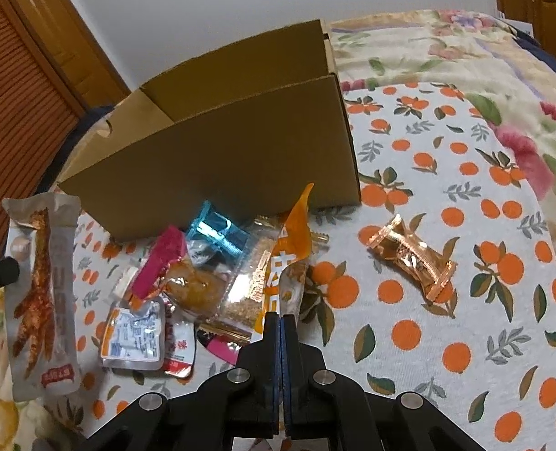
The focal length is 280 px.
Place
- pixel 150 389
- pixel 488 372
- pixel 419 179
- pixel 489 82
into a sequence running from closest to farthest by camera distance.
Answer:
pixel 488 372 → pixel 150 389 → pixel 419 179 → pixel 489 82

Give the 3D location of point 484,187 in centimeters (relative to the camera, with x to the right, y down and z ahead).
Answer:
(19.1, -3.9, 20.8)

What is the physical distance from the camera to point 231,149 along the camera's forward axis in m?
0.204

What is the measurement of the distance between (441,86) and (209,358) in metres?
0.441

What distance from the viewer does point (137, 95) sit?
0.379 meters

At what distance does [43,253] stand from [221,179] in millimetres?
158

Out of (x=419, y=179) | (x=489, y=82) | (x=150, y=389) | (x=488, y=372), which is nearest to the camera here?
(x=488, y=372)

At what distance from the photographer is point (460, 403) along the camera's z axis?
0.398 feet

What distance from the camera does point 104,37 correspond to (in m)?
1.339

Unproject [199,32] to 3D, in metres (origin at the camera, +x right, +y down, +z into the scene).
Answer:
(-0.484, -1.227, 1.414)

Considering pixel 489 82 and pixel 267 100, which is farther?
pixel 489 82

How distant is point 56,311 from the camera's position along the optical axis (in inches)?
6.39

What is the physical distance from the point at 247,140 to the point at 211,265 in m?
0.118

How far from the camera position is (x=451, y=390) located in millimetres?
129

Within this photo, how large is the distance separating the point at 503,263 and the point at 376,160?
16.2 cm

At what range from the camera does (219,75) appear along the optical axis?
1.230 ft

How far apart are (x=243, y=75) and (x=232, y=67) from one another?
22 mm

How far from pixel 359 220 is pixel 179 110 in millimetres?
358

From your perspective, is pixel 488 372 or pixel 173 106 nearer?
pixel 488 372

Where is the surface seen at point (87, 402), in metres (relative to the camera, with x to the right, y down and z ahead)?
(-0.202, 0.181, 0.198)

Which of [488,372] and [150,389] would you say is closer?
[488,372]

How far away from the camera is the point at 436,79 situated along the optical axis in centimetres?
37.4

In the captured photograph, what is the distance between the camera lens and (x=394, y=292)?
0.186 m
